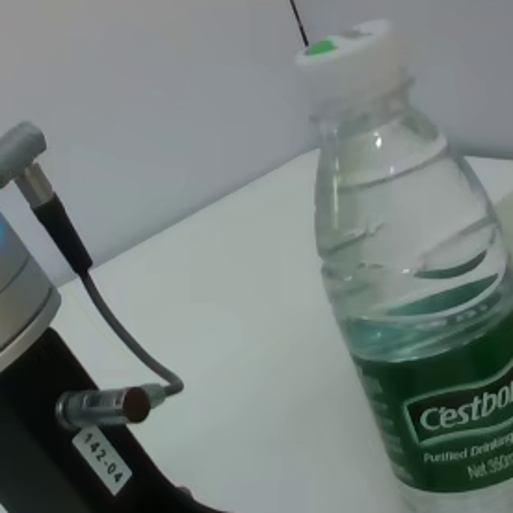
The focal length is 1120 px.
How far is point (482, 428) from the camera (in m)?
0.360
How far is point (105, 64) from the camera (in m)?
0.816
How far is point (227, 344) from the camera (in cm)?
63.5
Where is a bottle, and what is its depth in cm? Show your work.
Location: (419, 279)
Edge pixels: (337, 319), (510, 261)
Span in the image = √((510 - 337)² + (319 - 261)²) = 182 px
Physical span ≈ 5.6 cm
Depth = focal length · physical span / span in the image = 1120 · 5.6 / 182 = 34.5 cm
